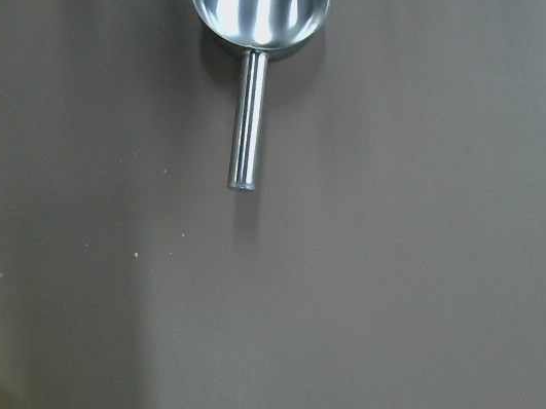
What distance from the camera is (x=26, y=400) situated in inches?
13.73

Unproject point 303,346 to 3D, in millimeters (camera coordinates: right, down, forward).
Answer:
(24, 109, 368)

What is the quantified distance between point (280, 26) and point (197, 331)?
0.23 meters

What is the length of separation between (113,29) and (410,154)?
0.812 feet

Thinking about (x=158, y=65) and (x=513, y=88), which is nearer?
(x=158, y=65)

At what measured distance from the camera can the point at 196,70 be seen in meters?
0.36

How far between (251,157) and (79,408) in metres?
0.23

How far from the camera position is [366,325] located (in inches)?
14.65

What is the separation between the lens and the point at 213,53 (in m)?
0.36

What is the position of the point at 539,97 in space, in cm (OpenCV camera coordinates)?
(21.7, -8.8, 38.5)

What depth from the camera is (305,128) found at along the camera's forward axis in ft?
1.21

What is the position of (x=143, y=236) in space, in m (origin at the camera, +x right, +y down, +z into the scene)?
(-0.097, 0.024, 0.356)

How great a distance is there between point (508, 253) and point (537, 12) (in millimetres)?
198

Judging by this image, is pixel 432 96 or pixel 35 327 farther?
pixel 432 96

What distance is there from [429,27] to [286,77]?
12.3 centimetres

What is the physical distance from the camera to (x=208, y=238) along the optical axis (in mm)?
361

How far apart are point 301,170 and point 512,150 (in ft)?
0.57

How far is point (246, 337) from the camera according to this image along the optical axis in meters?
0.36

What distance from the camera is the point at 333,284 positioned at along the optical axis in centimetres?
37.0

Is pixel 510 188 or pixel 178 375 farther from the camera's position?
pixel 510 188

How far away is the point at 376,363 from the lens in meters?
0.37
